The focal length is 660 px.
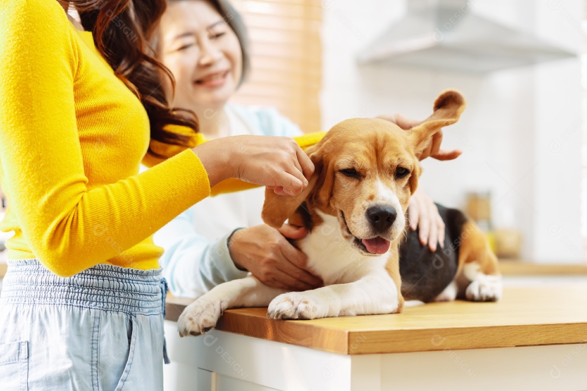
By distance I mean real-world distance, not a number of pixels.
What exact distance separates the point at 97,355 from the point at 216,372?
0.76 ft

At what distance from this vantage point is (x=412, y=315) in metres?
0.98

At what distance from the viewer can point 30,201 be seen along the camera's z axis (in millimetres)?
777

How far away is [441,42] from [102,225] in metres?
2.15

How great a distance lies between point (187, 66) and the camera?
1762 mm

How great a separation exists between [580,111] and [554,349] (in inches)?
112

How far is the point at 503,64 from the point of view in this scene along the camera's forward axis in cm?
307

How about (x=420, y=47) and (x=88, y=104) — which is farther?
(x=420, y=47)

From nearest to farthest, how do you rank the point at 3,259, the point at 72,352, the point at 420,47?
the point at 72,352
the point at 3,259
the point at 420,47

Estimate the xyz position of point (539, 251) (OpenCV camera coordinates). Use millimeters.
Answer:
(1212, 274, 3256)

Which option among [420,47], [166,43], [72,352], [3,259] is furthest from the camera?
[420,47]

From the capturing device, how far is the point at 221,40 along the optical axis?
1.79m

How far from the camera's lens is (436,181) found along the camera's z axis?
3.12m

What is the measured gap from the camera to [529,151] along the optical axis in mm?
3315

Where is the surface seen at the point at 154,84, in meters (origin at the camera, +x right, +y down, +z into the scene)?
(-0.26, -0.21, 1.22)

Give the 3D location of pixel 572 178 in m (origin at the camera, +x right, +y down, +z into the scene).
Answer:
(1.42, -0.09, 3.35)

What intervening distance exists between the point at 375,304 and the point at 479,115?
2.47 meters

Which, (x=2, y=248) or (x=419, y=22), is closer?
(x=2, y=248)

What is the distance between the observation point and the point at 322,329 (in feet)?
2.61

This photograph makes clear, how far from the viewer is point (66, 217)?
778 mm

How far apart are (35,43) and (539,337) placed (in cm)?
74

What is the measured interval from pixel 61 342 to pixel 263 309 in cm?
33

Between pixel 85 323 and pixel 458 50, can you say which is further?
pixel 458 50
